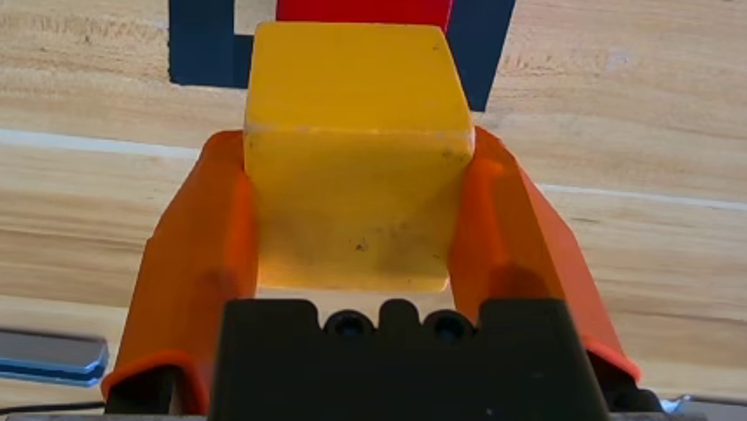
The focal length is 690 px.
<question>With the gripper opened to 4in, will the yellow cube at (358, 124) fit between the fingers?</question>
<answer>yes</answer>
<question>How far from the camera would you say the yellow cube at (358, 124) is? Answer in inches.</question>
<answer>4.8in</answer>
